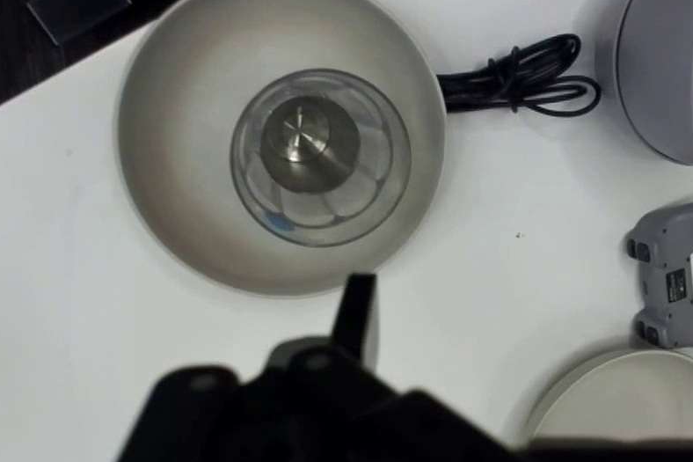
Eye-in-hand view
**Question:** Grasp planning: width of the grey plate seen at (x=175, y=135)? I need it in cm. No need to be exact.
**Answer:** 22

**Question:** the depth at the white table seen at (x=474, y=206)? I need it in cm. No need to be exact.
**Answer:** 54

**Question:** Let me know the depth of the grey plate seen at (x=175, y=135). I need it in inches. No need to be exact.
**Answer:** 18

